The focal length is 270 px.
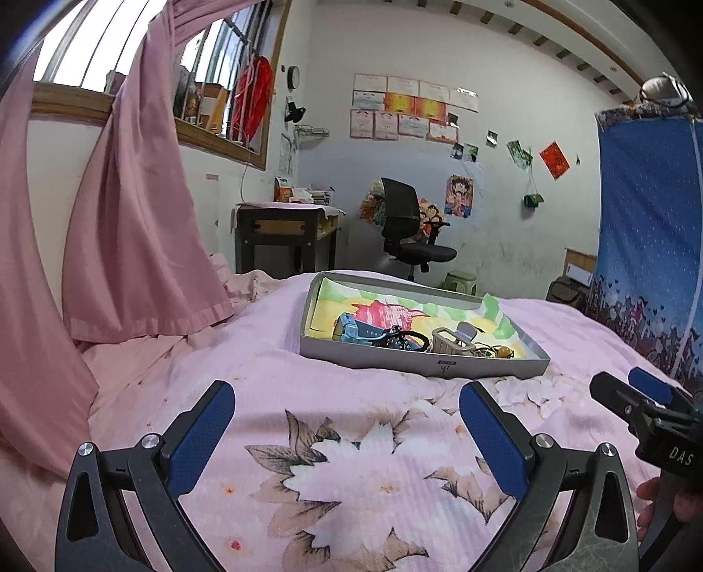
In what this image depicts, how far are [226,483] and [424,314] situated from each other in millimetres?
410

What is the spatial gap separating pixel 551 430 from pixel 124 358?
67.0 centimetres

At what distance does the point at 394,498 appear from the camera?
0.127 meters

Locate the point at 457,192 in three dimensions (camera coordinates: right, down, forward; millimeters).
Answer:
(969, -999, 2090)

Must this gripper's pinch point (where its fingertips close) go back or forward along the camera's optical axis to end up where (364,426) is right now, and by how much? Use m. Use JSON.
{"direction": "forward", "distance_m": 0.051}

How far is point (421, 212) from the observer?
7.116 feet

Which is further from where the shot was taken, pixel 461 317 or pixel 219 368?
pixel 461 317

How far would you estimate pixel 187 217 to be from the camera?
0.543 metres

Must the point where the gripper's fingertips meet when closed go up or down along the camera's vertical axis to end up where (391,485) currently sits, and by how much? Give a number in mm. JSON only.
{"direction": "down", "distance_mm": 74}

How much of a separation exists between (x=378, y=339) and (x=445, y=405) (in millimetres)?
114

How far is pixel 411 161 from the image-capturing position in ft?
6.672

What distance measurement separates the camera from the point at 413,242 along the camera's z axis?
7.207 ft

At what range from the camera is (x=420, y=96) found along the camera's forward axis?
1.808 metres

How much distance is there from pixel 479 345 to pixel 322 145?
221.8 cm

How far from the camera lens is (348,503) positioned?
0.412 feet

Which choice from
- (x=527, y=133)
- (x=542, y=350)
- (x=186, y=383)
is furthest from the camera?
(x=527, y=133)

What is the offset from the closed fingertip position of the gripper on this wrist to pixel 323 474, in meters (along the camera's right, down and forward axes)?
(-0.014, 0.069, 0.014)

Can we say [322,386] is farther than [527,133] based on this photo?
No

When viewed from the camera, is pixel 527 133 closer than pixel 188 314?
No

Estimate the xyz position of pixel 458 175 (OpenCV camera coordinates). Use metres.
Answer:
(0.973, -1.150, 2.038)

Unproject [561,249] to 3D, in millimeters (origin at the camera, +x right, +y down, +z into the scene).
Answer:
(2249, -599, 2135)

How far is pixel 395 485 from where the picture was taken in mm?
137

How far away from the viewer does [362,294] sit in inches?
19.87

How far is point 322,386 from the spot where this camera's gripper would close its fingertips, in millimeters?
117

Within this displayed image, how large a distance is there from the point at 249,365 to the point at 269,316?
14.9 cm

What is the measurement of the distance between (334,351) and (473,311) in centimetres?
36.9

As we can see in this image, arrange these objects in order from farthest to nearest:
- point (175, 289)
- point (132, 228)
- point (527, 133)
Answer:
point (527, 133) → point (175, 289) → point (132, 228)
